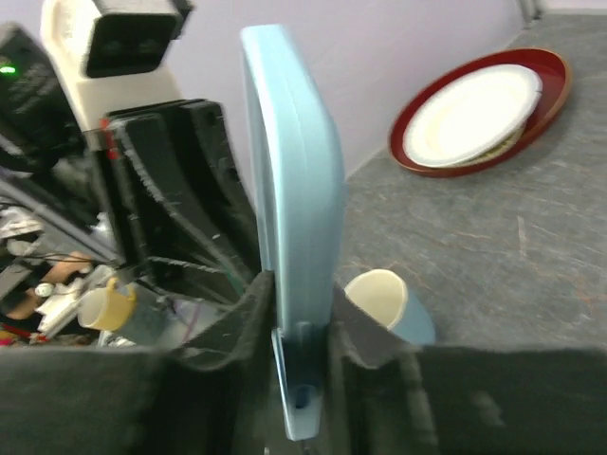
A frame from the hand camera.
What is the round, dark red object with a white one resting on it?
a plate or shallow bowl
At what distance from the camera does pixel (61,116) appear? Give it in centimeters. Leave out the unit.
21.9
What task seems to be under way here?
A robot seems to be picking up or moving a light blue object near some dishes.
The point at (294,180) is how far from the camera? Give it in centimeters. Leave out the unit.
7.1
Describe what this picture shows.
A gripper holds up a long light blue object above a grey surface with a cup and stacked red and white dishes, while a robot arm and some clutter appear at the left.
